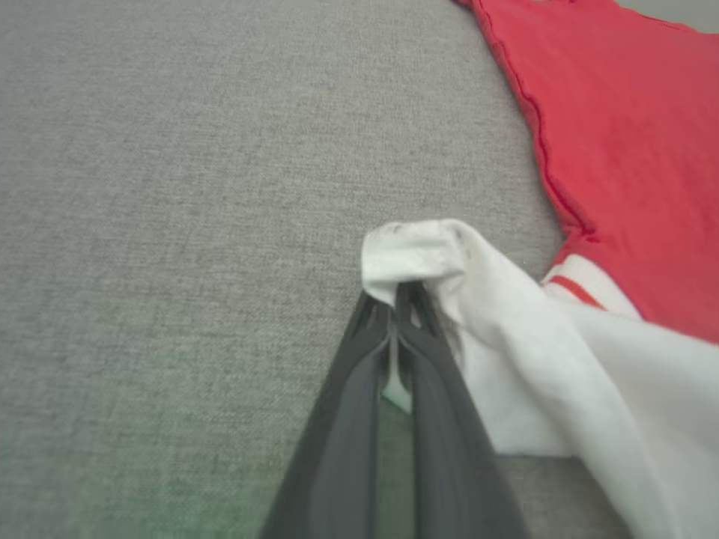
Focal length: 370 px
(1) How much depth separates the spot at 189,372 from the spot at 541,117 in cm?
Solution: About 5.0 cm
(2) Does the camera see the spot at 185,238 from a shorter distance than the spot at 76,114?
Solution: Yes
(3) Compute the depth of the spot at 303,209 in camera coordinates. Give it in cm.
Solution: About 12.2 cm
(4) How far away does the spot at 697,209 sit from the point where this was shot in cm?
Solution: About 13.6 cm
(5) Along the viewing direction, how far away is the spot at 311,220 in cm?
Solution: About 12.0 cm
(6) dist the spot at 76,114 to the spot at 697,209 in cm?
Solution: About 25.0 cm
